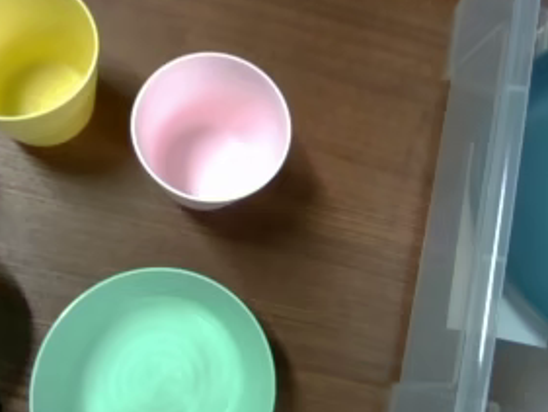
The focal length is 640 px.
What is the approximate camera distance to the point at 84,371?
35.5 centimetres

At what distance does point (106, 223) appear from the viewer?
0.375m

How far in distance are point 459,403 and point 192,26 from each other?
0.907 feet

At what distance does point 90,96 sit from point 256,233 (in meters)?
0.124

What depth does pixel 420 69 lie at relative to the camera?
42.4cm

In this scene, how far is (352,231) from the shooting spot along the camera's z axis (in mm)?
396

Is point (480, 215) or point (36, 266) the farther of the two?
point (36, 266)

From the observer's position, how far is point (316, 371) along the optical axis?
37.8 centimetres

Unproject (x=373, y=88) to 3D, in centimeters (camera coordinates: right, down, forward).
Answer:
(6.6, -7.8, 41.6)

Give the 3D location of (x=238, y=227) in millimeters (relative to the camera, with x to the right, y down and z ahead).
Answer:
(-21, 13, 386)

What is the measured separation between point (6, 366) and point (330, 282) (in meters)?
0.187

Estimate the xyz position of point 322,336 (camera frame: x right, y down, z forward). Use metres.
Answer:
(0.030, 0.078, 0.382)

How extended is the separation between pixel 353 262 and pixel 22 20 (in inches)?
9.16

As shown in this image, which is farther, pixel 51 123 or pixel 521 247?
pixel 521 247

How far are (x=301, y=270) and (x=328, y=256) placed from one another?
0.019 metres

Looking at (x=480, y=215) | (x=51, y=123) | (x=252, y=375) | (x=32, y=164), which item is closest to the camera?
(x=480, y=215)

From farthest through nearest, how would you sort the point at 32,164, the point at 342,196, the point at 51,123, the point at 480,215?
the point at 342,196
the point at 32,164
the point at 51,123
the point at 480,215

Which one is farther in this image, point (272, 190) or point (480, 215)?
point (272, 190)

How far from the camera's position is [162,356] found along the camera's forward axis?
36.5cm

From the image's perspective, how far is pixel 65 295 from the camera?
364 mm

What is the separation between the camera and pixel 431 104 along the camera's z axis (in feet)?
1.380

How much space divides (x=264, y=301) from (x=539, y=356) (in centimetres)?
18.1

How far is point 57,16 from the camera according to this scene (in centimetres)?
33.4
